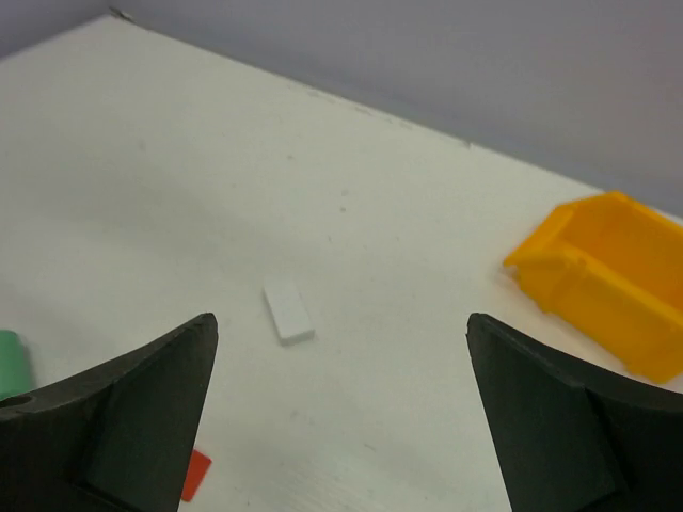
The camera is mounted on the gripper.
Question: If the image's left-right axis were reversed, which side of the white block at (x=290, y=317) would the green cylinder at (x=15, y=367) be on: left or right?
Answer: Right

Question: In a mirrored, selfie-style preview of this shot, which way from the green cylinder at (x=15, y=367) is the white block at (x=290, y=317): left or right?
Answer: Left

